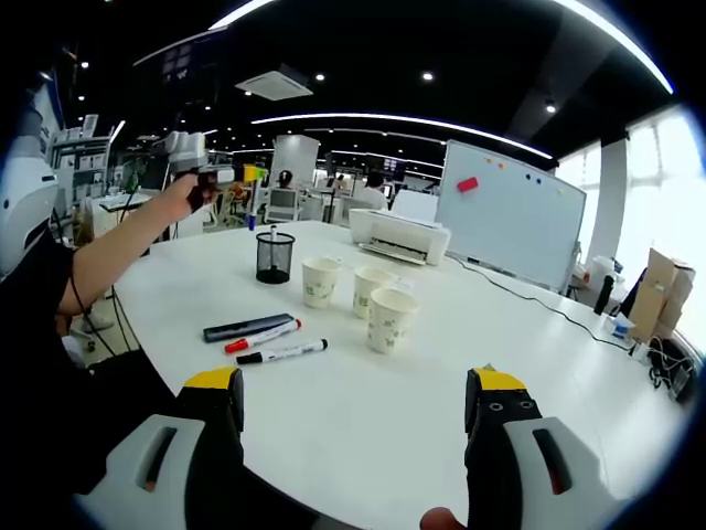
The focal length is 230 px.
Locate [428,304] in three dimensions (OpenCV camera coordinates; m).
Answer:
(0.183, 0.090, 0.547)

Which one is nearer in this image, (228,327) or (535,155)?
(228,327)

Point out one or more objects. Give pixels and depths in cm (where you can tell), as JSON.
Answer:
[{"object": "dark laser pointer", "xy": [248, 327], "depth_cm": 31.6}, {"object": "white table", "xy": [364, 409], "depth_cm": 23.1}, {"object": "black marker", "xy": [284, 352], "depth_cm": 28.8}, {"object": "whiteboard", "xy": [507, 215], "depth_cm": 100.5}, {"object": "black mesh pen holder", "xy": [275, 256]}, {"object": "white printer", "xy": [397, 234], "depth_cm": 93.4}]

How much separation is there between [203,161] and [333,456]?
1.525ft

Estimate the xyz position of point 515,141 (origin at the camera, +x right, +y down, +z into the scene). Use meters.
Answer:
(2.822, -2.208, 2.866)

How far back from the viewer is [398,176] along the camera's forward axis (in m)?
3.219

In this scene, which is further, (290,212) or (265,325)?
(290,212)

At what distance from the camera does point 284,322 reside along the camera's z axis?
1.156 feet

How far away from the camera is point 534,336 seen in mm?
445

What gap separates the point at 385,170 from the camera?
3.201 meters

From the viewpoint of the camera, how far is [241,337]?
0.305m

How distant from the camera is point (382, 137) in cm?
475.6

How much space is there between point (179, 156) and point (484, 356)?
0.646 meters

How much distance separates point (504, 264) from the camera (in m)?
1.070

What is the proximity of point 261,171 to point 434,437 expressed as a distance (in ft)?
1.593

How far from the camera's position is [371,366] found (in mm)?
308

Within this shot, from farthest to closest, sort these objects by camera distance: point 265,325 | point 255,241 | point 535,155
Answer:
point 535,155 > point 255,241 > point 265,325

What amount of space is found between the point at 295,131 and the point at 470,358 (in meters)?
5.902
